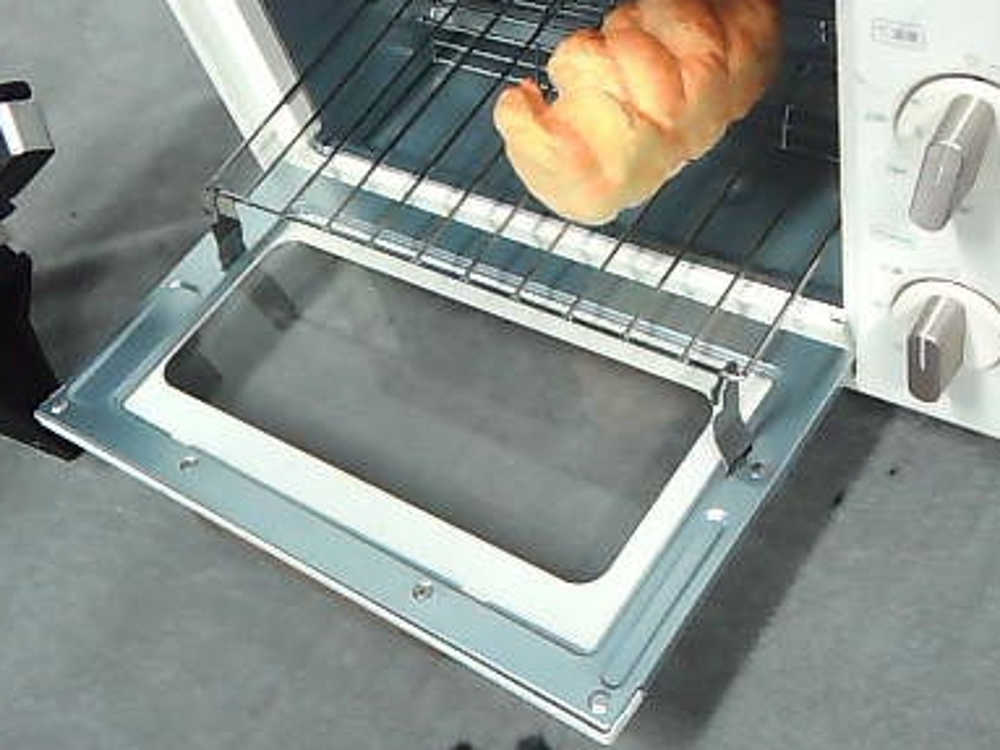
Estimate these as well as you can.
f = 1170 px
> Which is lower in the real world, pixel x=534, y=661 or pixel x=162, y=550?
Pixel x=162, y=550.
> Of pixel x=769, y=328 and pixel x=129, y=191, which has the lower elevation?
Pixel x=129, y=191.
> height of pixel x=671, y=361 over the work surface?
~3.3 cm.
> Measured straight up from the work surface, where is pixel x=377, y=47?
~4.9 cm.
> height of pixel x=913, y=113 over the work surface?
~16.0 cm.
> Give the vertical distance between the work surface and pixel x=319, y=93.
~6.0 cm.
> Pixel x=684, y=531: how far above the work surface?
~4.1 cm.
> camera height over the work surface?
~38.3 cm.
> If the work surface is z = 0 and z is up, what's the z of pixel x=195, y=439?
~3.7 cm.
